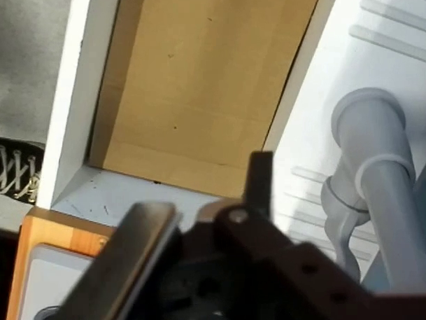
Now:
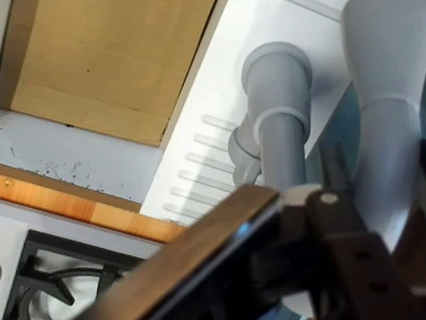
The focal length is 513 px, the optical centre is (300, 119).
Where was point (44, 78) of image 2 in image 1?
[133, 136]
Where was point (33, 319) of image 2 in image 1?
out of view
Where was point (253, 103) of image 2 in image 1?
[350, 151]
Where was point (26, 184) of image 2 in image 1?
hidden
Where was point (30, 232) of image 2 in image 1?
hidden
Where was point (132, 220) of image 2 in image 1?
hidden
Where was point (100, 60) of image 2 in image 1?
[186, 116]
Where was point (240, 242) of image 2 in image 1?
on the gripper
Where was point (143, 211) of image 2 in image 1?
hidden
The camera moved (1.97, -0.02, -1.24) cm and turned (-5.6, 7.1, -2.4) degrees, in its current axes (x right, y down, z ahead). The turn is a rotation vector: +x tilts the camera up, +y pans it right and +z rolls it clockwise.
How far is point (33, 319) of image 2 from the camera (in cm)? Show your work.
Same point in image 1: out of view, so can't triangulate
Depth by eye ≈ 44.8 cm
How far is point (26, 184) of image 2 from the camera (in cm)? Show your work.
Same point in image 1: hidden, so can't triangulate
Depth by eye ≈ 39.9 cm
